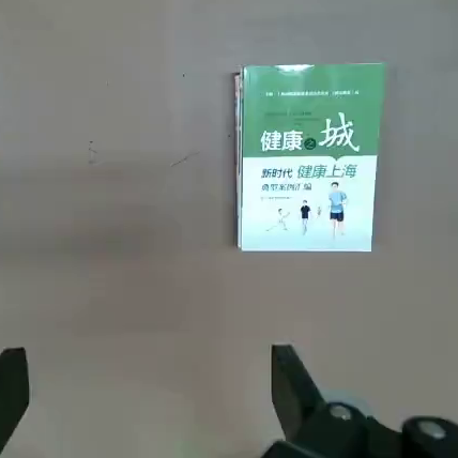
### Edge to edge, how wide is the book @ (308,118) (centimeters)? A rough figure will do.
18 cm

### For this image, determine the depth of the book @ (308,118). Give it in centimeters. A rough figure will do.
52 cm

